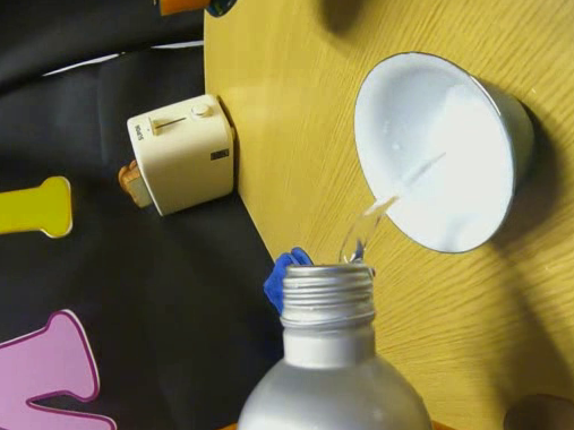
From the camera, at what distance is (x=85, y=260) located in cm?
52.0

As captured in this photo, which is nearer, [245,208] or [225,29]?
[225,29]

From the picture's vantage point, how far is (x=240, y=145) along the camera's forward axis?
581 mm

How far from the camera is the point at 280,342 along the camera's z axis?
1.730 ft

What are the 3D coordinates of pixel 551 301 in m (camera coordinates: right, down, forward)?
(0.124, 0.043, 0.132)

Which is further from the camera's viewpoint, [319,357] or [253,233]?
[253,233]

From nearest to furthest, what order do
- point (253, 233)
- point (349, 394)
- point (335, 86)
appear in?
point (349, 394) < point (335, 86) < point (253, 233)

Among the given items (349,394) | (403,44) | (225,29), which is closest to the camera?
(349,394)

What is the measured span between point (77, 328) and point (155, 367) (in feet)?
0.444

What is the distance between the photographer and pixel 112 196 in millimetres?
631

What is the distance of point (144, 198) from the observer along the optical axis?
62.6 cm

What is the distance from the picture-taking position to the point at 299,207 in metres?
0.420

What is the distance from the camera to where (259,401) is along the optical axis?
88 millimetres

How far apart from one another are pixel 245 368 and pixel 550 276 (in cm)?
45.2

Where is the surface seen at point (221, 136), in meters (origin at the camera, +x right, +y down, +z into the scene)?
(-0.107, -0.145, 0.569)

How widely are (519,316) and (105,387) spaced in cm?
48.8

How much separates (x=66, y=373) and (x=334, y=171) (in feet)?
1.487

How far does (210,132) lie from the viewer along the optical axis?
56.4cm

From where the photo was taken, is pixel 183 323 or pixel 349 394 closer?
pixel 349 394

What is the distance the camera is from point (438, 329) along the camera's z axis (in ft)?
0.754

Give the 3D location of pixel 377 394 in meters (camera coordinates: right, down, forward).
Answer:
(0.023, 0.052, 0.081)

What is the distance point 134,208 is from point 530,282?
0.628 metres

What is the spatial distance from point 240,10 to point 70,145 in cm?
50.4
